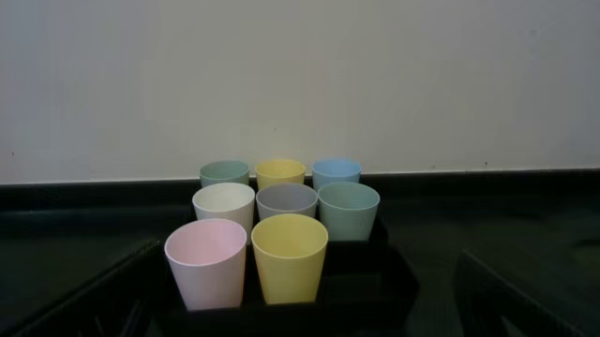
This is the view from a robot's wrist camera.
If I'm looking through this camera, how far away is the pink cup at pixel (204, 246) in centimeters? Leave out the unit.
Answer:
32.5
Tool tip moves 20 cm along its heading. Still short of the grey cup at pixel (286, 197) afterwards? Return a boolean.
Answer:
true
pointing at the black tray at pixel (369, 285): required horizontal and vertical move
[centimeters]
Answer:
right by 7.7, then down by 20.7
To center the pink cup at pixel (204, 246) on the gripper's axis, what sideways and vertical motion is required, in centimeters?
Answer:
left by 10.7, then down by 14.5
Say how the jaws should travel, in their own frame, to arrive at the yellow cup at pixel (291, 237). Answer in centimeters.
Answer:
left by 1.6, then down by 14.5, then forward by 19.8
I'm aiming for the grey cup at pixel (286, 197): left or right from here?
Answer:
left
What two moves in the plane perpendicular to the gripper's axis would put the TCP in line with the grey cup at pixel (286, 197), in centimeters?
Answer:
left by 2.8, then down by 14.6
